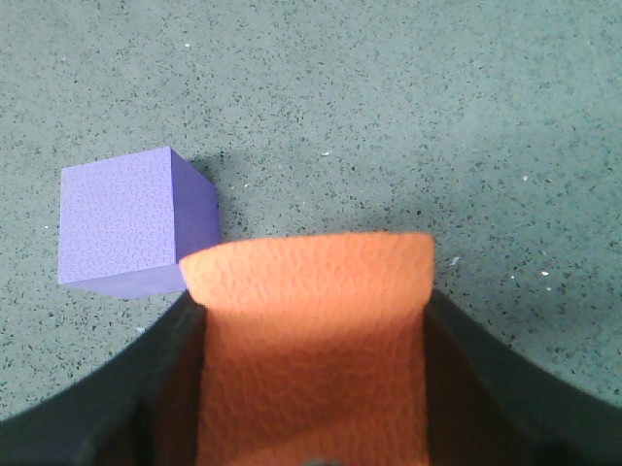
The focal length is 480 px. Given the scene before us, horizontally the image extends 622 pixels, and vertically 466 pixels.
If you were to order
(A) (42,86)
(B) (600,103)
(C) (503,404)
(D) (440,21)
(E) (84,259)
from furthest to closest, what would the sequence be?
1. (A) (42,86)
2. (D) (440,21)
3. (B) (600,103)
4. (E) (84,259)
5. (C) (503,404)

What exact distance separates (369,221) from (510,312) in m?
0.09

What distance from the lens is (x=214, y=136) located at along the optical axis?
30.3cm

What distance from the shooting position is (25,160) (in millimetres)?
327

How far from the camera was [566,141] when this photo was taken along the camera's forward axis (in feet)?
0.85

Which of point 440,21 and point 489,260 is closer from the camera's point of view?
point 489,260

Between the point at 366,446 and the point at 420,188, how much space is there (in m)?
0.18

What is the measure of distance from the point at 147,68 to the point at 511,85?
0.24 meters

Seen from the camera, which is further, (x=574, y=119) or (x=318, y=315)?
(x=574, y=119)

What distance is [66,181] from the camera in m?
0.24

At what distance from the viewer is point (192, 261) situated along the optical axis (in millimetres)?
105

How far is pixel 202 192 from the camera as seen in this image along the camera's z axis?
0.876 ft

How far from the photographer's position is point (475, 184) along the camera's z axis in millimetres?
261

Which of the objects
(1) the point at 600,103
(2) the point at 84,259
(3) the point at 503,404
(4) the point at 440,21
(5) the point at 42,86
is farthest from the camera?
(5) the point at 42,86

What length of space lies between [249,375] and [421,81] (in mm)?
230

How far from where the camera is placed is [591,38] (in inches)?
10.73

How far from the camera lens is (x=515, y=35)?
0.28 metres

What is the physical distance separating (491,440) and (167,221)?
183mm

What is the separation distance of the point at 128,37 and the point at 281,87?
12.5cm

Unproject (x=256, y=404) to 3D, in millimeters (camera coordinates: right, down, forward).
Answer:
(-12, 41, 101)

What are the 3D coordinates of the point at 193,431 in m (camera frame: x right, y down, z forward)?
(-0.023, 0.044, 0.095)

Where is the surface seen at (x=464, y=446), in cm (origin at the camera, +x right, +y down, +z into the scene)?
(2.6, 4.0, 8.2)

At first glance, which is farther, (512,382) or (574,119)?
(574,119)
